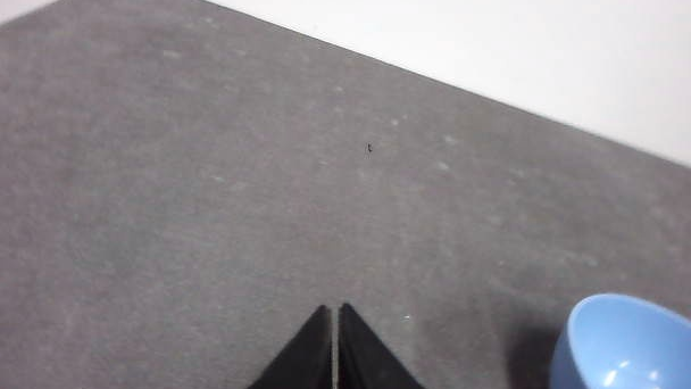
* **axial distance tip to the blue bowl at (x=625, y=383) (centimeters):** 14
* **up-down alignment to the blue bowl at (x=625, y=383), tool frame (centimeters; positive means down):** 14
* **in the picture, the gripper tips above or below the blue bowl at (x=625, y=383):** above
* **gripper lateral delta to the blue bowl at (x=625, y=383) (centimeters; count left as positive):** -17
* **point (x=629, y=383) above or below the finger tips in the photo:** below
